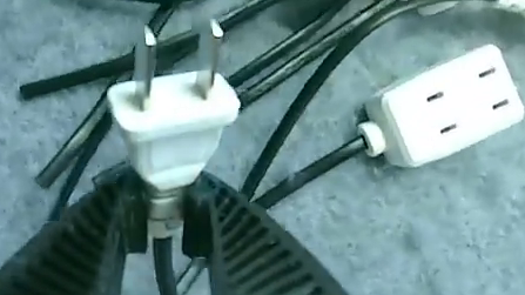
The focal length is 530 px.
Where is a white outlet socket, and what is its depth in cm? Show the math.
Pixel: (444, 107)
Endpoints: (386, 135), (512, 80)
Apparent span = √((512 − 386)² + (135 − 80)²) = 137 px
True span ≈ 4.9 cm
Distance = focal length × true span / apparent span = 530 × 4.9 / 137 = 19.0 cm
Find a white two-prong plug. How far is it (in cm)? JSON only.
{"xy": [172, 115], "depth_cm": 10.6}
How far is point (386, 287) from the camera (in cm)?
19.5
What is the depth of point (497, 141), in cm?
20.7
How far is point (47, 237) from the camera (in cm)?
10.3
